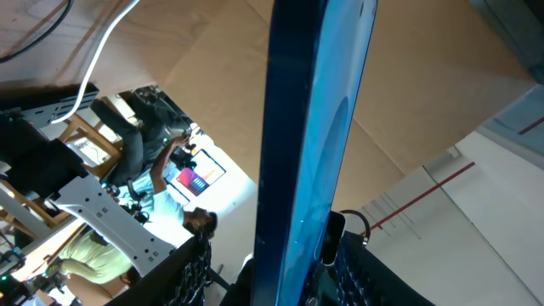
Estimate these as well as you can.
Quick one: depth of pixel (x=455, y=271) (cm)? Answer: 254.0 centimetres.
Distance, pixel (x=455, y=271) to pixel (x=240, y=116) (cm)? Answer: 270.0 centimetres.
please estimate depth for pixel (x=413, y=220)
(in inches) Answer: 112.8 inches.
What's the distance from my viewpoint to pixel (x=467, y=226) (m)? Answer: 2.591 metres.
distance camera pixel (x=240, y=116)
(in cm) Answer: 94.7 centimetres.
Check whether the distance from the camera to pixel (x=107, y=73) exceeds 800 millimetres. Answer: No.
